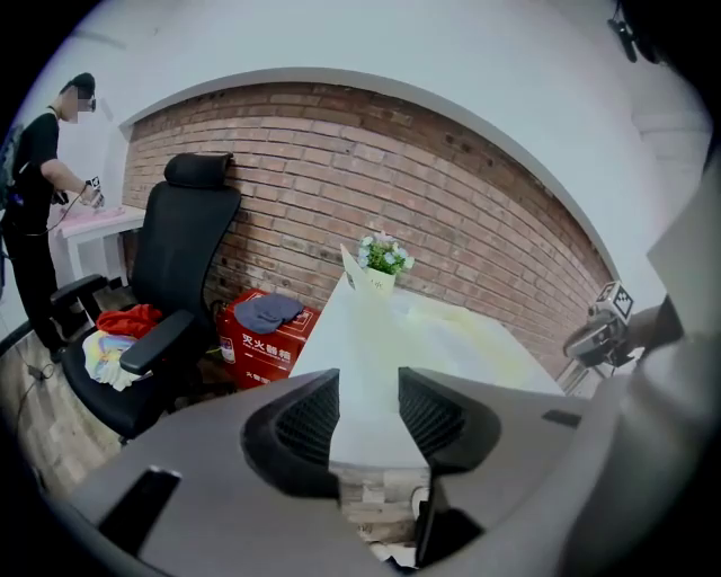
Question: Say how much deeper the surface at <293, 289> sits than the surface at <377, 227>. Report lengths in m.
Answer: 0.108 m

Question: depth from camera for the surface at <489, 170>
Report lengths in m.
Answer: 0.509 m

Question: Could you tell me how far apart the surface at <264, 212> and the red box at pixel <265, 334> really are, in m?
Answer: 0.491 m

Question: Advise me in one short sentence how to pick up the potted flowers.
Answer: Grip the pot gently by its sides and keep it upright, without squeezing the flowers.

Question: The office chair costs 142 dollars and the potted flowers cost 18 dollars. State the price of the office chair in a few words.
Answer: 142 dollars

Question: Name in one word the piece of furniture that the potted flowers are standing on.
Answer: Table

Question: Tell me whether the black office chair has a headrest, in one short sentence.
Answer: Yes, the black office chair has a headrest.

